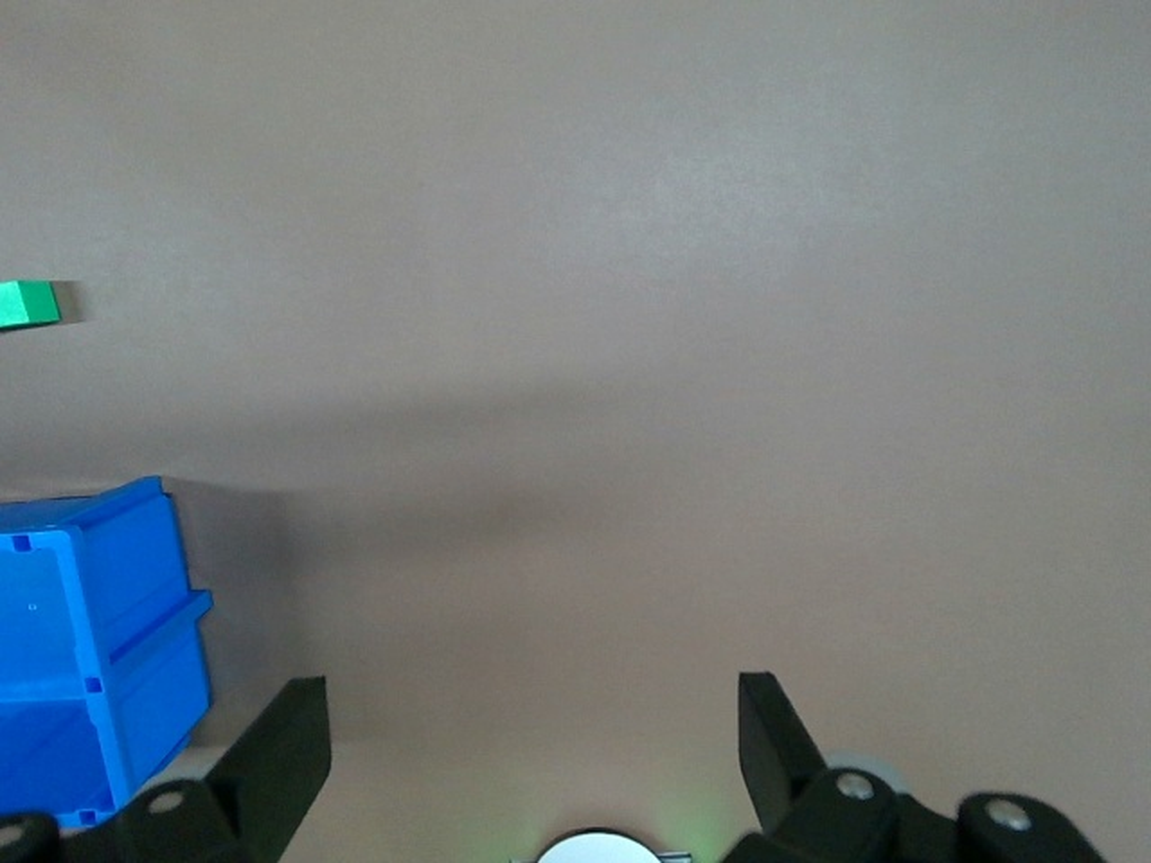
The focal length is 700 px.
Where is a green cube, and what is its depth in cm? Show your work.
Location: (26, 301)
Endpoints: (30, 281), (30, 326)
Apparent size = 326 − 281 = 45 px
Physical size ≈ 3.8 cm
Depth = focal length × physical size ÷ apparent size = 700 × 3.8 ÷ 45 = 59.1 cm
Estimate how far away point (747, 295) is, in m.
0.587
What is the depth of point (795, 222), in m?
0.573
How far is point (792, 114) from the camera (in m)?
0.555
